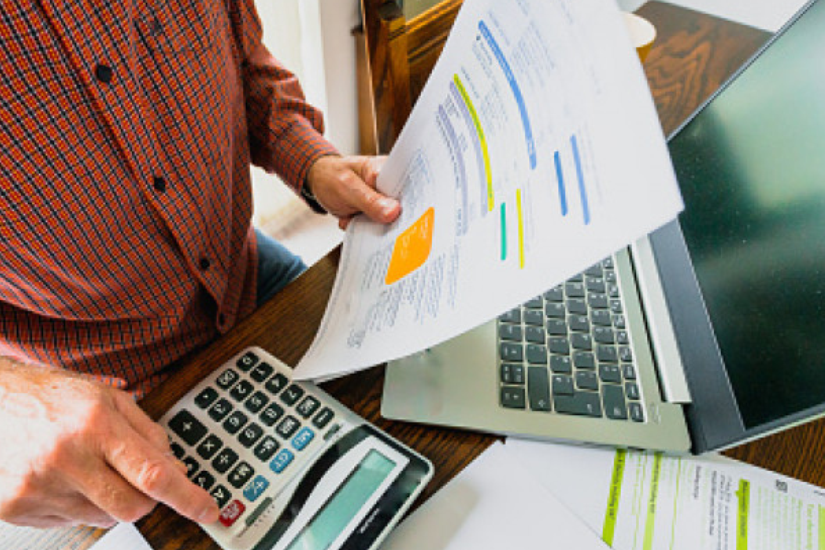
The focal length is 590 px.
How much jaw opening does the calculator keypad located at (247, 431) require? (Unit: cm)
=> Approximately 10.4 cm.
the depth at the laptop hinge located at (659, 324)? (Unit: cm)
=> Approximately 46.4 cm.
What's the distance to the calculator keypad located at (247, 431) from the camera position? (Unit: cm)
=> Approximately 42.5 cm.
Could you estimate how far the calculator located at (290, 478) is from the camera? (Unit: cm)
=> Approximately 40.0 cm.
